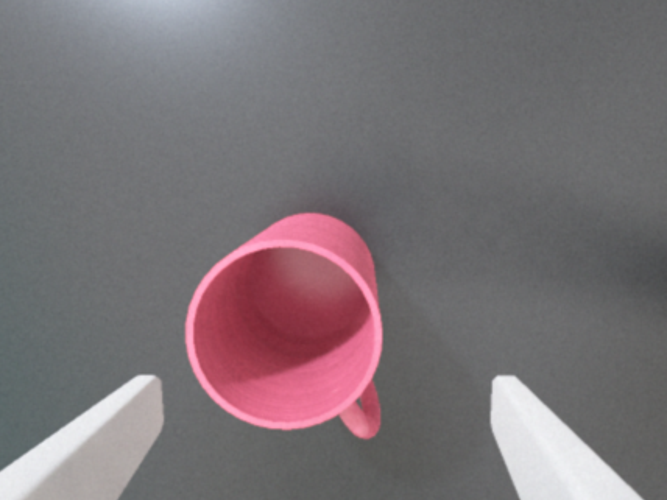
How far does the camera sit from the spot at column 511, row 94? Measure in centimeters.
Answer: 27.7 cm
how much up/down does the arm need to go, in the gripper's frame, to face the spot at column 511, row 94 straight on
Measure in centimeters.
Answer: up: 10.4 cm
How far sideways must you move the gripper to be aligned with the mug? Measure in centimeters.
Answer: left: 3.7 cm
What depth does the camera see the mug at? Measure in centimeters.
Answer: 28.6 cm
In the wrist view, how should the gripper be shifted to sit in line with the spot at column 496, row 144? Measure in centimeters.
Answer: right: 9.7 cm, then up: 7.2 cm
Checking alignment with the spot at column 511, row 94: does the arm go left or right?
Answer: right
